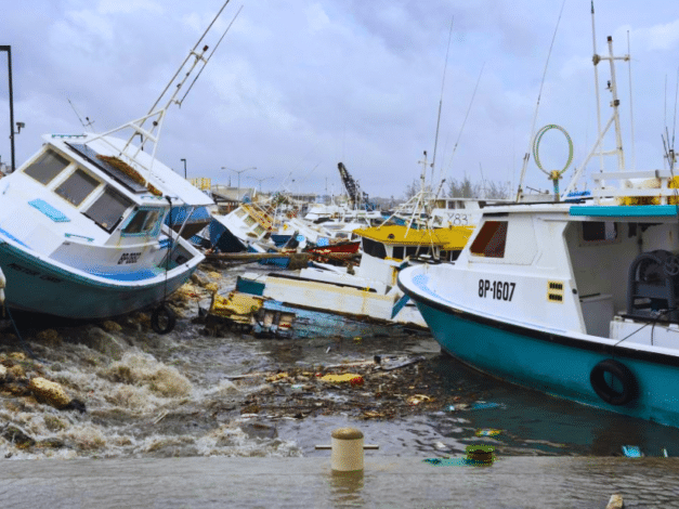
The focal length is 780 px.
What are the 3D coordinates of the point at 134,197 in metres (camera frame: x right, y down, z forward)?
(-3.85, -1.07, 14.52)

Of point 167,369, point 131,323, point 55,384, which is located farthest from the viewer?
point 131,323

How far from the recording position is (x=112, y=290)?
550 inches

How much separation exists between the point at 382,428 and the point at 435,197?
389 inches

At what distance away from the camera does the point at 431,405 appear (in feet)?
35.7

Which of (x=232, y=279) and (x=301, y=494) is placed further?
(x=232, y=279)

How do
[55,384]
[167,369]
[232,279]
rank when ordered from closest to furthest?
[55,384], [167,369], [232,279]

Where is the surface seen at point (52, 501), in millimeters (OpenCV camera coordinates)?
(-1929, 1664, 5172)

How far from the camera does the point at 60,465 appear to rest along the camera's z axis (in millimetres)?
6311

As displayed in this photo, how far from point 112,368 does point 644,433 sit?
7.91 meters

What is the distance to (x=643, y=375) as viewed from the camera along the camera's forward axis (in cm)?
943

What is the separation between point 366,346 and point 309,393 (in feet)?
15.0

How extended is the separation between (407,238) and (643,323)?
11.6 meters

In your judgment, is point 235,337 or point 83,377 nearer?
point 83,377

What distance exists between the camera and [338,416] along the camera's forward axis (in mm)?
10304

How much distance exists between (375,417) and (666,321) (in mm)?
3751

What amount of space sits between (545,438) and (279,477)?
180 inches

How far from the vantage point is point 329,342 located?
16.3 m

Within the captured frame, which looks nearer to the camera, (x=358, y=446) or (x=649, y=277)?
(x=358, y=446)

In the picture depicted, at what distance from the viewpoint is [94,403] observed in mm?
10505

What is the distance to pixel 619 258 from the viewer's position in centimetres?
1192

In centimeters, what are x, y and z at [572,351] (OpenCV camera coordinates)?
(301, 126, 1022)

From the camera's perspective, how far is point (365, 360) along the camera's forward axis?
1433cm
